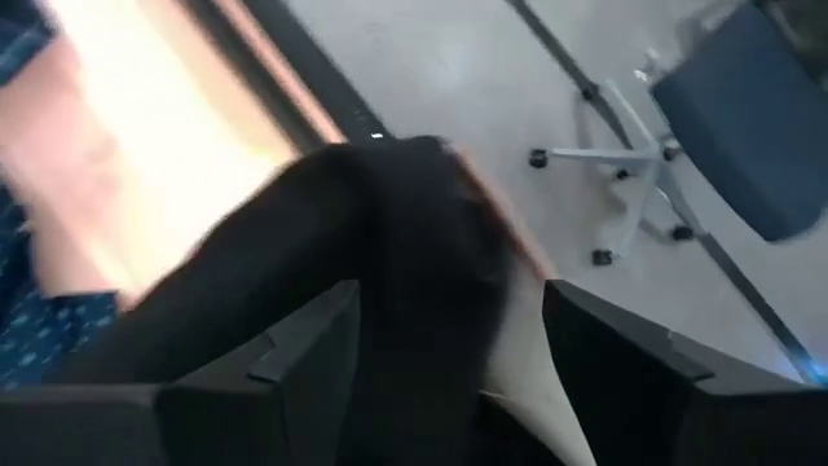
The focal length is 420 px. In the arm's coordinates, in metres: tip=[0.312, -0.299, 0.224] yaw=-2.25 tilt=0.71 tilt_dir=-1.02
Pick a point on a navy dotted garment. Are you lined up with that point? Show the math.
Navy dotted garment: at (49, 325)
Going straight down, the gripper lands at: (346, 343)
Gap right in the image ≈ -0.184 m
Gap up in the image ≈ 0.007 m
Image right, in the arm's axes = (cos(yaw), sin(yaw)) = (cos(-2.25), sin(-2.25)) = (-0.628, -0.778)
Image up, in the arm's axes = (-sin(yaw), cos(yaw)) = (0.778, -0.628)
Move = gap right × image right + gap up × image up = -0.184 × (-0.628, -0.778) + 0.007 × (0.778, -0.628) = (0.121, 0.139) m
New position = tip + move = (0.312, -0.299) + (0.121, 0.139) = (0.433, -0.160) m
Length of the move = √(0.121² + 0.139²) = 0.184 m
Lined up (within 0.02 m)? 0.184 ≥ 0.02, so no
